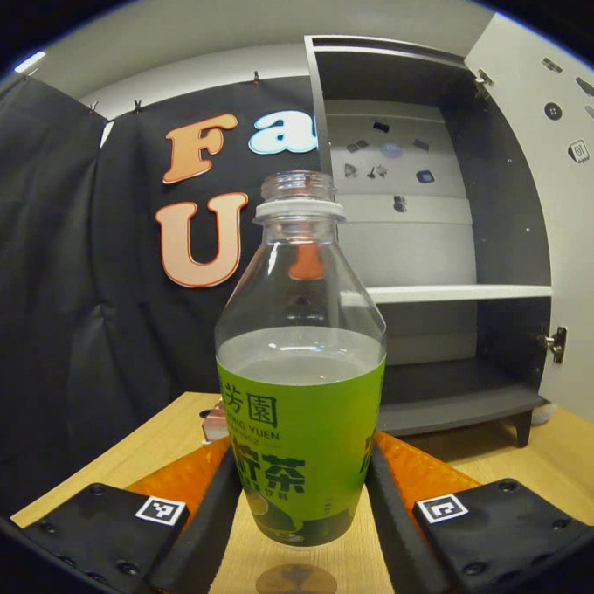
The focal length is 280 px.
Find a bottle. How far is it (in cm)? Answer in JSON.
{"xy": [300, 323], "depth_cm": 8.6}
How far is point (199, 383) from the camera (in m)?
0.851
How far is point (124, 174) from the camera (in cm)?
79.1
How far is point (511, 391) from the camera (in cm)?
34.5
